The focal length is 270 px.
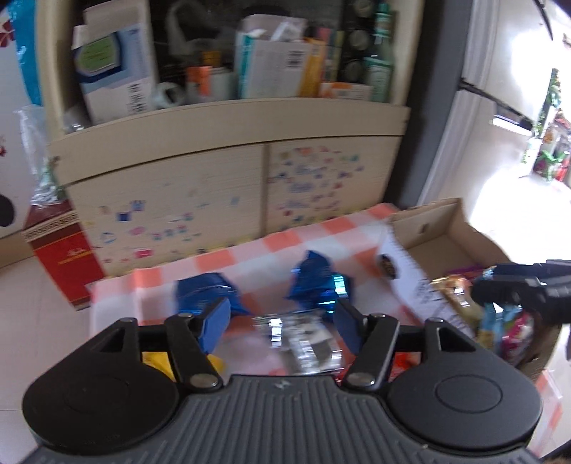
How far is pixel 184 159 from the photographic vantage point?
0.967 feet

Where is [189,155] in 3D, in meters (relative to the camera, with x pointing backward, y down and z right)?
(-0.295, -0.101, -0.111)

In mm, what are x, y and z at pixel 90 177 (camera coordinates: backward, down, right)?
(-247, -72, -226)

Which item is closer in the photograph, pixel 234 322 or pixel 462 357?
pixel 462 357

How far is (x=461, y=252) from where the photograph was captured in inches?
15.63

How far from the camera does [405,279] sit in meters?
0.317

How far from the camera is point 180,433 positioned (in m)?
0.041

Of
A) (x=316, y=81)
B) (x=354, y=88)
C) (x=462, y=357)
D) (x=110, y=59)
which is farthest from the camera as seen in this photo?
(x=354, y=88)

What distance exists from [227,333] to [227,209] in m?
0.173

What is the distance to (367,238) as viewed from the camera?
436mm

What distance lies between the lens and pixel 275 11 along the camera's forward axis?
0.922 feet

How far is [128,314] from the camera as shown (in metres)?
0.290

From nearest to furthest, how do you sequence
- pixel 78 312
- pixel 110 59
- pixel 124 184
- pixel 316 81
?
1. pixel 110 59
2. pixel 124 184
3. pixel 316 81
4. pixel 78 312

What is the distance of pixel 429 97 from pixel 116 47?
20.74 inches

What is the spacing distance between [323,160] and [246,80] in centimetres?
17.1

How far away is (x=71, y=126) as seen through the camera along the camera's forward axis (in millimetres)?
215

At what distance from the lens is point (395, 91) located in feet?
1.277

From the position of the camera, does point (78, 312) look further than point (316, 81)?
Yes

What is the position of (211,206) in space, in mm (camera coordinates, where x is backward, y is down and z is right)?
(-356, -46, -98)

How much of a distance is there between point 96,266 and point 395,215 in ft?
2.031

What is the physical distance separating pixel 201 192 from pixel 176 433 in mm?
322

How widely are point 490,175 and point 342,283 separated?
0.517 m
